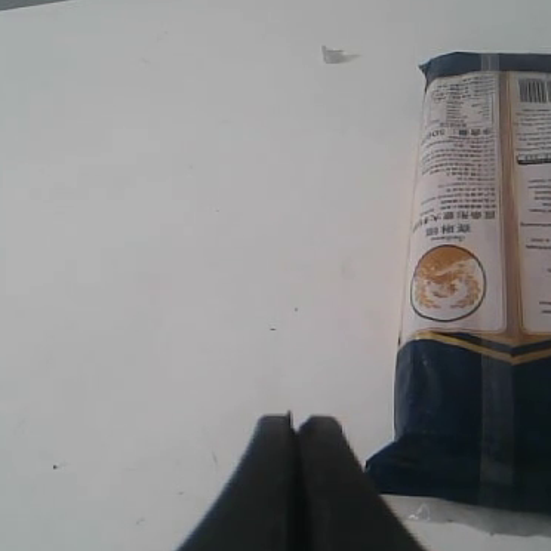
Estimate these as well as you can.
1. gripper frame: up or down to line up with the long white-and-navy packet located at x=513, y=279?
Move the gripper down.
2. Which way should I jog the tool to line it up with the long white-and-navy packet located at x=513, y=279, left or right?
The answer is right.
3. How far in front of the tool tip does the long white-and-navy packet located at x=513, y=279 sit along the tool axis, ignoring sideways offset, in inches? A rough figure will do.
6in forward.
